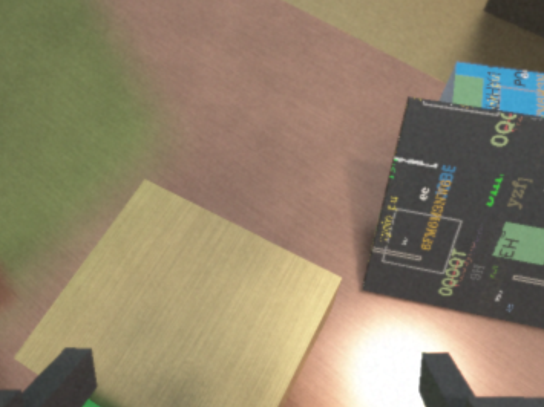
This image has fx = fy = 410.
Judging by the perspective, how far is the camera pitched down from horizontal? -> About 65°.
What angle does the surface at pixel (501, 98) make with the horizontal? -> About 0°.
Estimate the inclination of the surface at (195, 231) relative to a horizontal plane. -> About 0°.
